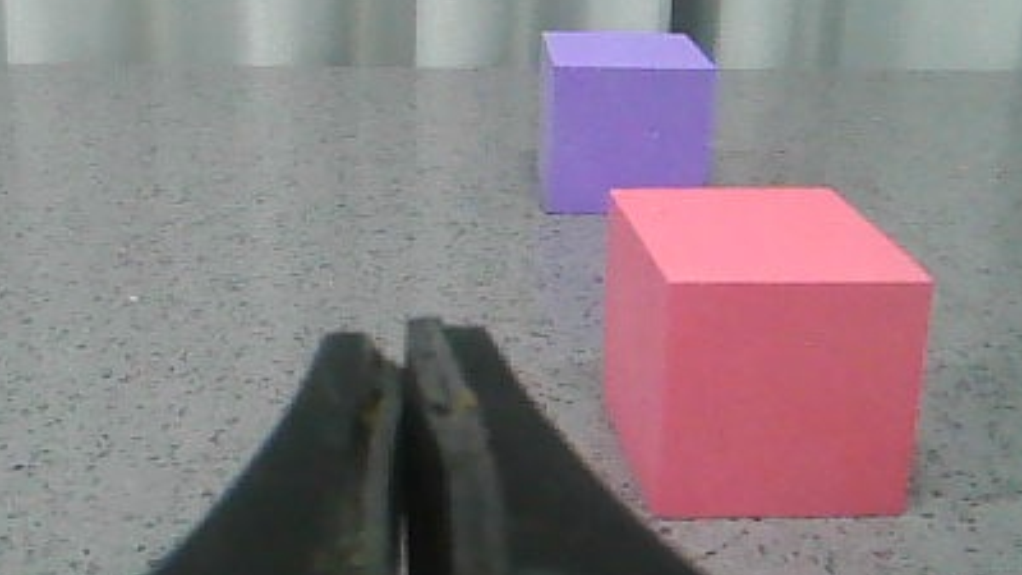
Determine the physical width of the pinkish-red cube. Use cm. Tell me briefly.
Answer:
The real width of the pinkish-red cube is roughly 7.9cm.
